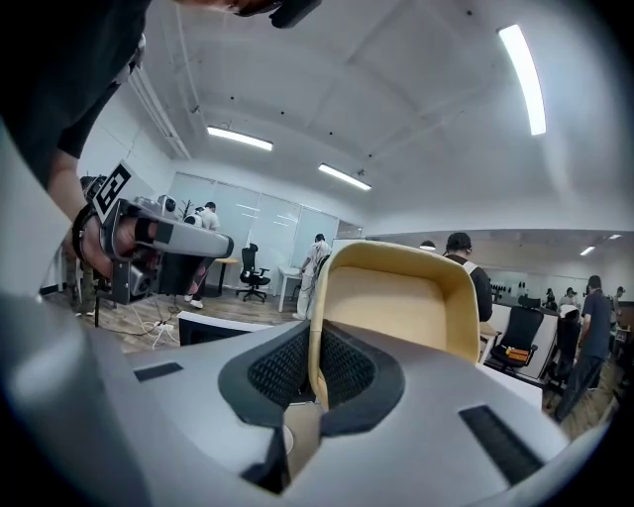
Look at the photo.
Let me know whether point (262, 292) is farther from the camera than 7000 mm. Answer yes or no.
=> no
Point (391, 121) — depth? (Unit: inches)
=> About 82.0 in.
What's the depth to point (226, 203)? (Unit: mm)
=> 3216 mm or so.
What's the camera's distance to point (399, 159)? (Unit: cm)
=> Close to 296.4 cm.
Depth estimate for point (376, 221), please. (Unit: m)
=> I'd estimate 4.237 m.
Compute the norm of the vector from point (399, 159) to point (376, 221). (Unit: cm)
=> 180.1 cm
